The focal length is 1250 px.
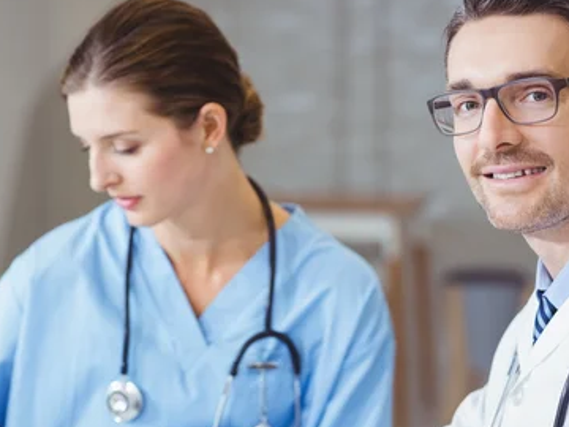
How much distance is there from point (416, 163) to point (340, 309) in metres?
3.18

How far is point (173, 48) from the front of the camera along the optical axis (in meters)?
1.76

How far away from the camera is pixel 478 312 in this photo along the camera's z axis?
4561 mm

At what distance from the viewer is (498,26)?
1217 millimetres

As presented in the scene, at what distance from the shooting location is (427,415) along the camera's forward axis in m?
4.77

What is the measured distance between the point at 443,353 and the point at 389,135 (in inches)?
34.3

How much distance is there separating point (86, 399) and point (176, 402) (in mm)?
140

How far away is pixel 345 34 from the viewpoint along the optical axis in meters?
4.87

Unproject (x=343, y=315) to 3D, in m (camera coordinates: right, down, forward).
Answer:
(0.08, 0.14, 1.75)

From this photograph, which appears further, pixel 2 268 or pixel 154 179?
pixel 2 268

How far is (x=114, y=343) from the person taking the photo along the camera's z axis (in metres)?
1.76

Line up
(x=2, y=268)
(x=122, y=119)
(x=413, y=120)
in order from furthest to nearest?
(x=413, y=120), (x=2, y=268), (x=122, y=119)

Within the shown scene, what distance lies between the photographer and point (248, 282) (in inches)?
70.7

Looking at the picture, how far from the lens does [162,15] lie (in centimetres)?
177

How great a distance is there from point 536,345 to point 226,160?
733mm

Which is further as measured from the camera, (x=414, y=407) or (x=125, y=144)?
(x=414, y=407)

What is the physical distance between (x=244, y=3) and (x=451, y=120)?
11.9ft

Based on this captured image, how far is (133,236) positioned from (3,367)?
269mm

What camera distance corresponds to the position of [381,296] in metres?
1.79

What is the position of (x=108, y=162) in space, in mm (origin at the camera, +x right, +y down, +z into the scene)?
(-244, -71, 1732)

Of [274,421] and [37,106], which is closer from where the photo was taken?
[274,421]

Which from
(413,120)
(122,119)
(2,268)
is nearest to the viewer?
(122,119)

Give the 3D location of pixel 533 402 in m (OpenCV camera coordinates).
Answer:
(0.23, 0.18, 1.19)
